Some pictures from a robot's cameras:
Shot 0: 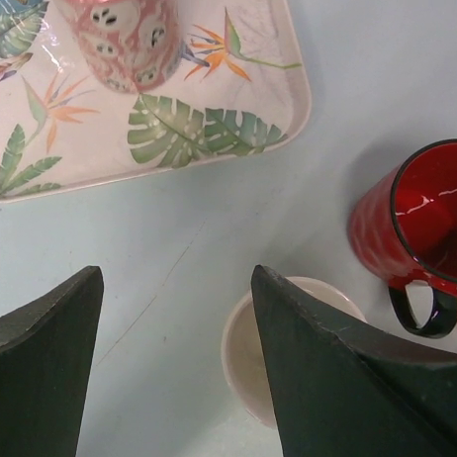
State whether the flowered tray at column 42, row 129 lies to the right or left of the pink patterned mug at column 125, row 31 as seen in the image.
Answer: left
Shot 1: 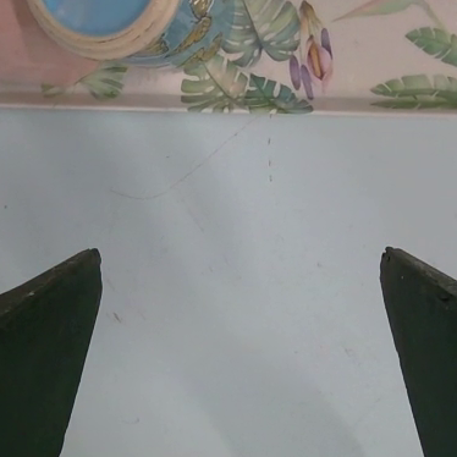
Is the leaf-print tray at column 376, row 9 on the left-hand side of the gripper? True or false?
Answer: False
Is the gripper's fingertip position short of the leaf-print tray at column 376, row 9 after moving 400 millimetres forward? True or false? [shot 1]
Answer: False
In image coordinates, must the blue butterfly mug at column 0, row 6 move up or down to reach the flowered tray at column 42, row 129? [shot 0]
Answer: down
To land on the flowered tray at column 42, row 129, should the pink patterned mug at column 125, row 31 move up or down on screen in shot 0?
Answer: down
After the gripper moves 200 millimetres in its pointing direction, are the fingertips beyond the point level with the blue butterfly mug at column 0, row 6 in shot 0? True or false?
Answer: False
